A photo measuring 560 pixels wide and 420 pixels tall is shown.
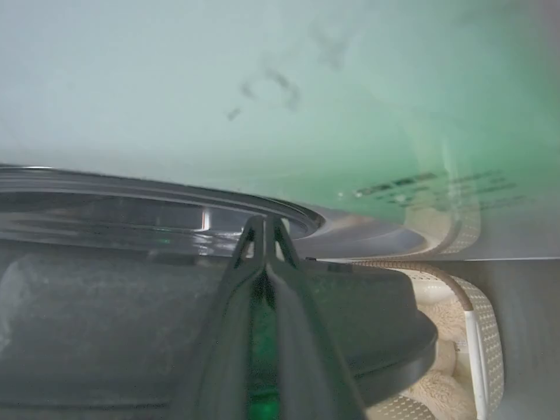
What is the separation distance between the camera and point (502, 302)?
17.63 inches

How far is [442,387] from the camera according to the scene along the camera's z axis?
40.4 centimetres

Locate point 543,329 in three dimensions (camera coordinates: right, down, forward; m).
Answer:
(0.365, 0.166, 0.410)

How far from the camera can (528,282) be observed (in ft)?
1.408

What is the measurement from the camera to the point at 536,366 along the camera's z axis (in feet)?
1.339

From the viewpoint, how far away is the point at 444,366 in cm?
41.9

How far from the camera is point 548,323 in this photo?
407 millimetres

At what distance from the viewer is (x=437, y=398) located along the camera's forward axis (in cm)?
39.6

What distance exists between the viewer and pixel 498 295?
45.2 cm

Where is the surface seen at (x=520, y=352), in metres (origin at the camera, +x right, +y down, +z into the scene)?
(0.345, 0.204, 0.425)

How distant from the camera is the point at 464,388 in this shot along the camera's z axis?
39.7 cm
